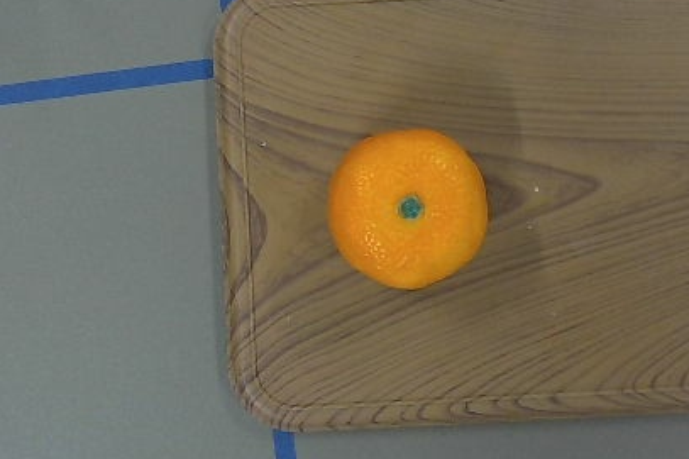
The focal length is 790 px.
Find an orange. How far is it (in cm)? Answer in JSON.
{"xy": [407, 212], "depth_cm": 32.7}
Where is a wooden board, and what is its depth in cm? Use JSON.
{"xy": [640, 109], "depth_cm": 38.4}
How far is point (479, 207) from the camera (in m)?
0.332
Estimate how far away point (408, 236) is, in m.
0.326
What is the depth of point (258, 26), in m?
0.390
